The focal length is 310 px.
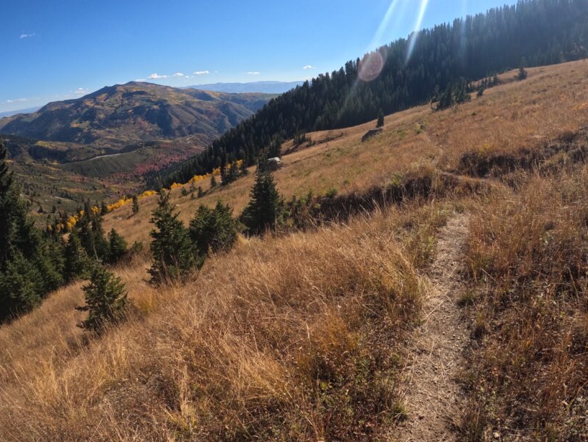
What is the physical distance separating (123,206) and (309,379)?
84356 mm

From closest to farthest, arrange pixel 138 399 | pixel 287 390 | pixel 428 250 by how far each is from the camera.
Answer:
pixel 287 390
pixel 138 399
pixel 428 250

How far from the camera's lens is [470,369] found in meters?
2.69

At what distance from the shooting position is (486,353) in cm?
269

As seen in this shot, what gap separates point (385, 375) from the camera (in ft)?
9.15

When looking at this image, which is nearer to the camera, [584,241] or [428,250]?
[584,241]

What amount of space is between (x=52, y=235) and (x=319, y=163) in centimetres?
4457

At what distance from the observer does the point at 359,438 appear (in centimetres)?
238

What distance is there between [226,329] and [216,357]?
491 millimetres

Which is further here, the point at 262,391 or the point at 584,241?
the point at 584,241

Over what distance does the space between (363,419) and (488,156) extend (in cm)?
1148

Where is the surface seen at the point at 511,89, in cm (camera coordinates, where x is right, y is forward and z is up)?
(3055, 4118, 1853)

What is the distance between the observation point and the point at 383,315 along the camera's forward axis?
11.2ft

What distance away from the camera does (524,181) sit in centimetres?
577

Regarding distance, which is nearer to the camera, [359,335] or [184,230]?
[359,335]

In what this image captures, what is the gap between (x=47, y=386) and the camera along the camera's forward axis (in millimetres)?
3869

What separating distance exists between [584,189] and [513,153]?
6.96m

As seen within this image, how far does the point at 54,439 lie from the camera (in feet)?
10.4

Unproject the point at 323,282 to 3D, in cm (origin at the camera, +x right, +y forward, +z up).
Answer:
(41, 424, -82)

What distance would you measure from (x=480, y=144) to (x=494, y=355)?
11.9 metres

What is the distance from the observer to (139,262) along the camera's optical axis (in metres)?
17.2

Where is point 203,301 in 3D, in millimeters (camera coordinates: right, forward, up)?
(-1463, 5245, -1301)

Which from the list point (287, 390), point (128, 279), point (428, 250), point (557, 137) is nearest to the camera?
point (287, 390)
